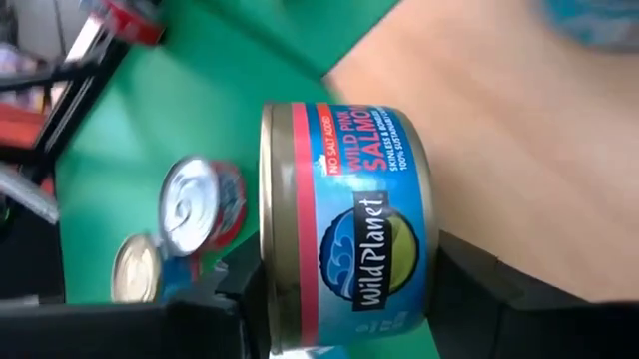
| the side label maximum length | 3 in |
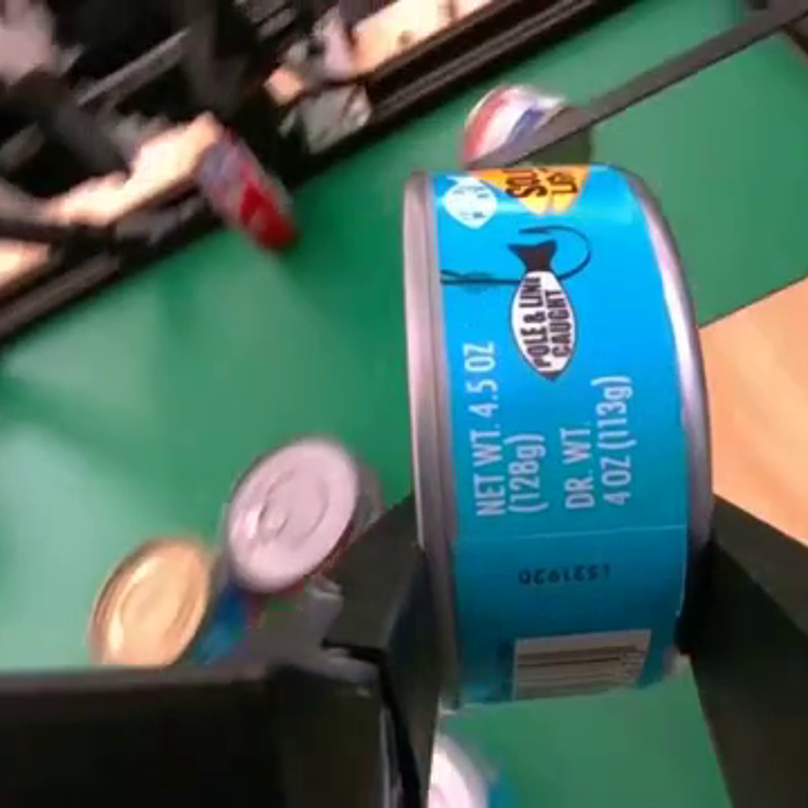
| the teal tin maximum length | 3 in |
